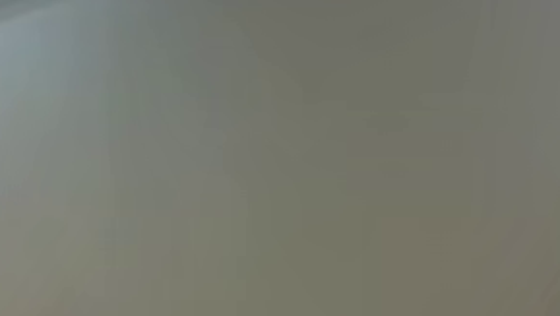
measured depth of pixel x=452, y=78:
25 in
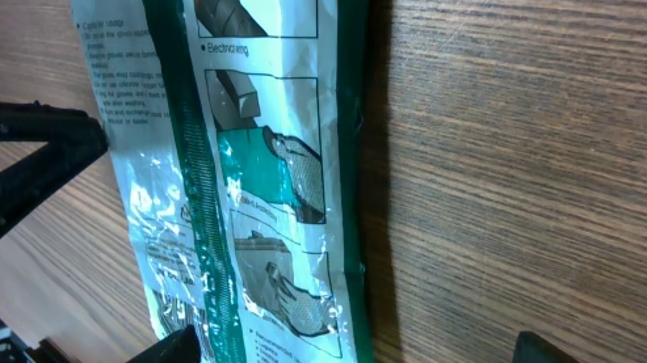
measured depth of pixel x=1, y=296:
19 in
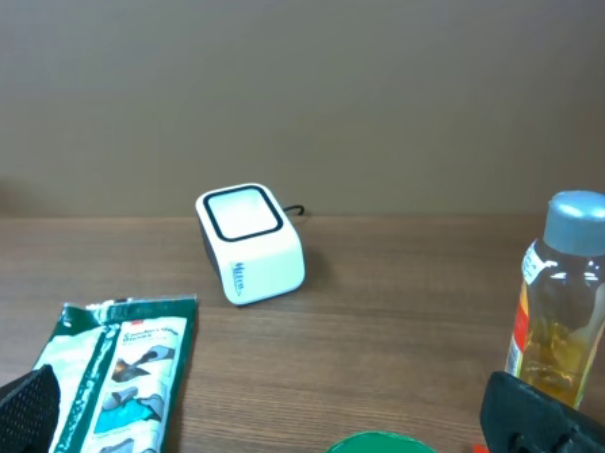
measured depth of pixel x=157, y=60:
23 in
